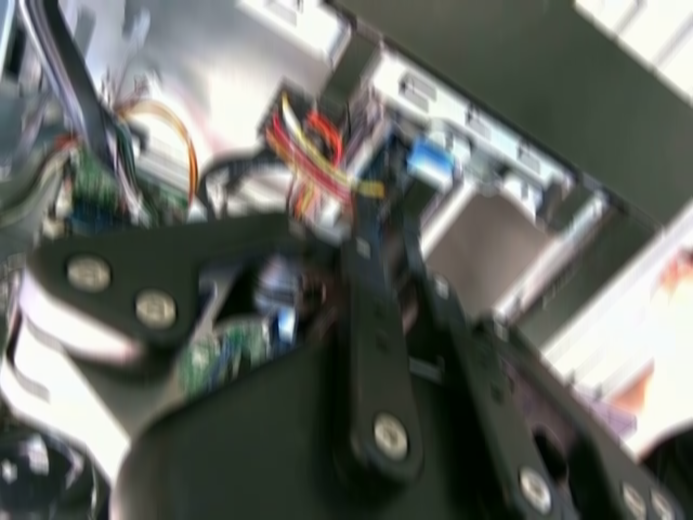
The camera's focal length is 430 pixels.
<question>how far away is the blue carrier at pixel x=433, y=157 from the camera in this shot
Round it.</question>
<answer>About 0.15 metres.</answer>
